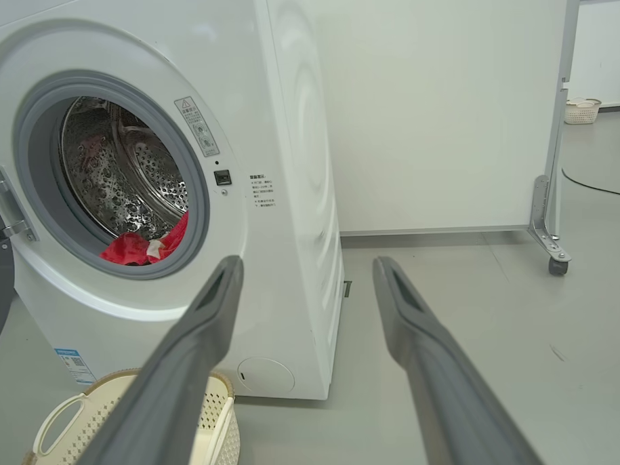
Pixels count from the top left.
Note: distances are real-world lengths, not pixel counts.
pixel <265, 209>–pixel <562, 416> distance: 61.0 cm
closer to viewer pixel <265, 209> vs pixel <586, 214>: Pixel <265, 209>
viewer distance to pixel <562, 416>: 54.5 cm
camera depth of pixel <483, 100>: 88.7 cm
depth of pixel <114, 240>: 59.8 cm
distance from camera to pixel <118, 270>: 55.4 cm
